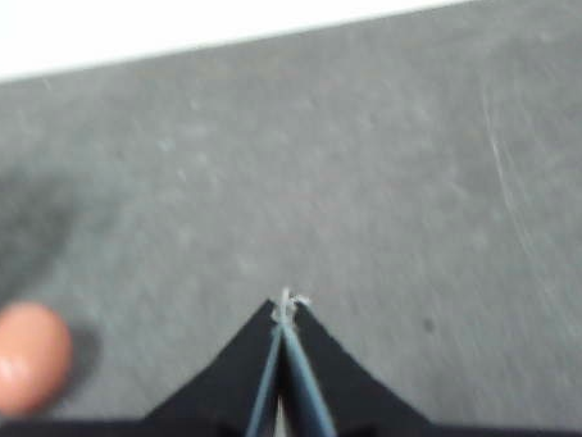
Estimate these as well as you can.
<question>farther from camera: point (359, 405) or point (154, 110)?</question>
<answer>point (154, 110)</answer>
<question>Which is nearer to us in this shot, point (468, 404) or point (162, 58)?</question>
<answer>point (468, 404)</answer>
<question>Distance to point (389, 40) exceeds distance to point (433, 388) by how much? A rough figure will do.</question>
<answer>379 mm</answer>
<question>From where this photo was taken, how far away is point (539, 435)? A rough figure will do.</question>
<answer>59 mm</answer>
<question>How far from point (468, 404) is point (389, 40)? A rough figure will do.</question>
<answer>480 mm</answer>
<question>Tell me how far it is between point (433, 388) and point (154, 110). A rough figure will do.</question>
<answer>427 mm</answer>
<question>What is the distance between point (162, 58) and point (359, 405), measured point to point? A rough figure will do.</question>
<answer>703 mm</answer>
